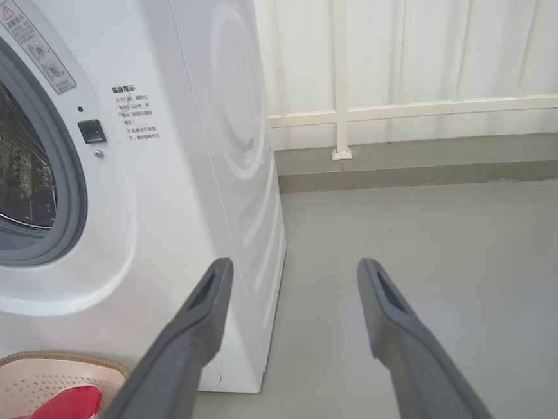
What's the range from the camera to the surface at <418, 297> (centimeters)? approx. 63.2 centimeters
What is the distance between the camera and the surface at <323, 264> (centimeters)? approx. 75.6 centimeters
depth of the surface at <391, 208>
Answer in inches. approx. 36.7 inches
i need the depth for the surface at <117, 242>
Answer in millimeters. approx. 364 millimeters
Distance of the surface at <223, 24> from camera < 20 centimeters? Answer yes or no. no
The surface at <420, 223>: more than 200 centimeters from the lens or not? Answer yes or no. no
